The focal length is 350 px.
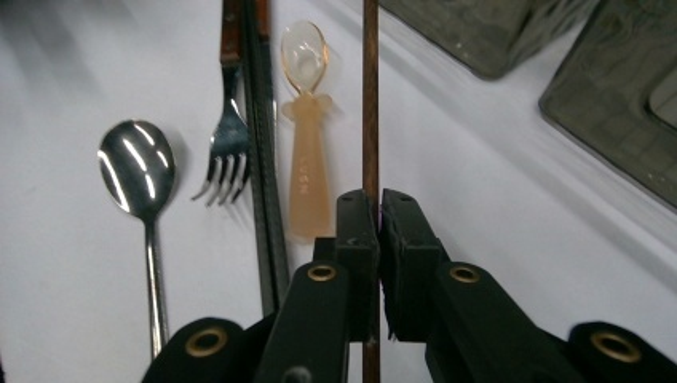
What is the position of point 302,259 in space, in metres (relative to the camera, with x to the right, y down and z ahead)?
(-0.016, 0.030, 0.153)

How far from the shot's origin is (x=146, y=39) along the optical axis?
9.33 inches

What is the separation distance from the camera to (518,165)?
0.537ft

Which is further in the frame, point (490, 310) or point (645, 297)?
point (645, 297)

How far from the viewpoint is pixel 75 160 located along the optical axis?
0.19 m

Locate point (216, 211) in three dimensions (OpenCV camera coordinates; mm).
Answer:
(-59, 10, 168)

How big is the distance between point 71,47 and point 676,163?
13.72 inches

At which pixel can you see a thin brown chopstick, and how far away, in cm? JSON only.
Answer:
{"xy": [369, 96], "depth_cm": 12.1}

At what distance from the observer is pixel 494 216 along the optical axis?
0.15m

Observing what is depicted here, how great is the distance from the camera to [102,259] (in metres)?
0.16

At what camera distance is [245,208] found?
0.549ft

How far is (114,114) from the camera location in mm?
207

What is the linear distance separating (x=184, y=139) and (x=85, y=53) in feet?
0.39

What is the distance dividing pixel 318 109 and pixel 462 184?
0.262 feet

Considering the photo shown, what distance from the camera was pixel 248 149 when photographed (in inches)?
7.02

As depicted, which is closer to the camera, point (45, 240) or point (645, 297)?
point (645, 297)

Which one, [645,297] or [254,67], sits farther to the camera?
[254,67]

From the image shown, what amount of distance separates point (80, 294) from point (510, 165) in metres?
0.21
